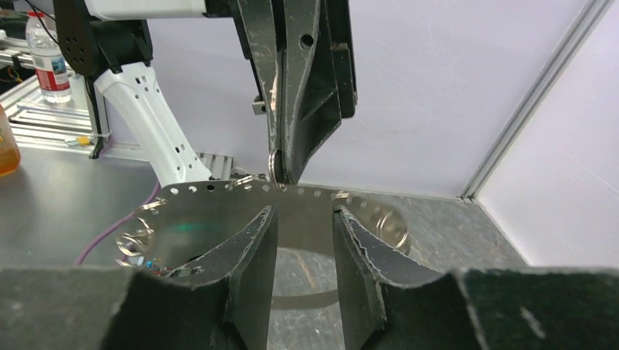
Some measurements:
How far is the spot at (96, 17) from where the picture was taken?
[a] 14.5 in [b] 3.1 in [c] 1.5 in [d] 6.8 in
a
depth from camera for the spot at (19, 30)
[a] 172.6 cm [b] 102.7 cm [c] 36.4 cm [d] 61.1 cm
b
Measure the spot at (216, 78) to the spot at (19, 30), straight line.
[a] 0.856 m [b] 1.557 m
a
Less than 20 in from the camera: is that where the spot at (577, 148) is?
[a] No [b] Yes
a
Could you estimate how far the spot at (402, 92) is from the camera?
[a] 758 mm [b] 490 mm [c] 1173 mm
a
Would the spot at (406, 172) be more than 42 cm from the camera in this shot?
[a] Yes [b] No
a
